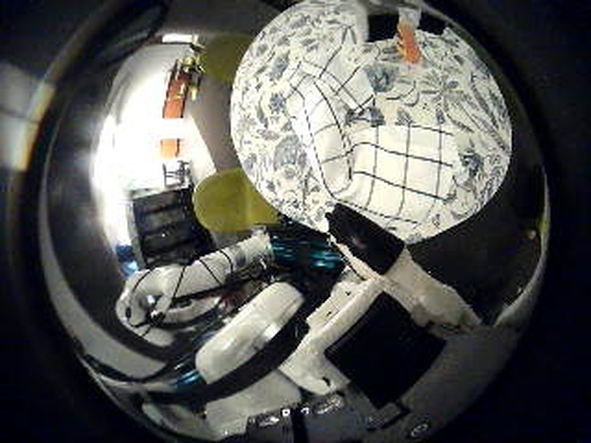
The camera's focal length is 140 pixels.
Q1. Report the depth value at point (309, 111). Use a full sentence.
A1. The distance between the lens and point (309, 111) is 23.4 cm.

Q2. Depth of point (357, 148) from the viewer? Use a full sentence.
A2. Point (357, 148) sits 20.6 cm from the camera.

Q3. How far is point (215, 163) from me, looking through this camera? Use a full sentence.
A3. Seen from the camera, point (215, 163) lies at a depth of 222.5 cm.

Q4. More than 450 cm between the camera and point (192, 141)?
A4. nope

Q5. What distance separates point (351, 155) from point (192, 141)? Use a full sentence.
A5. Point (351, 155) and point (192, 141) sit about 414.3 cm from each other.

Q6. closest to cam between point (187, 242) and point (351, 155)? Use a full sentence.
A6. From the camera's viewpoint, the closer of point (187, 242) and point (351, 155) is point (351, 155).

